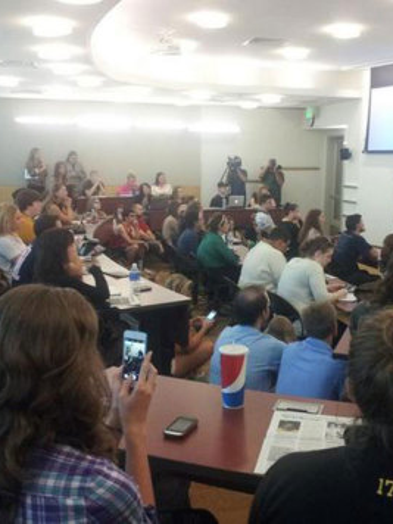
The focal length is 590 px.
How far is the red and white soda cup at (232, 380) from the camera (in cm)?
202.4
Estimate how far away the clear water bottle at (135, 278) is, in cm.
462.1
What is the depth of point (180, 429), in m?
1.876
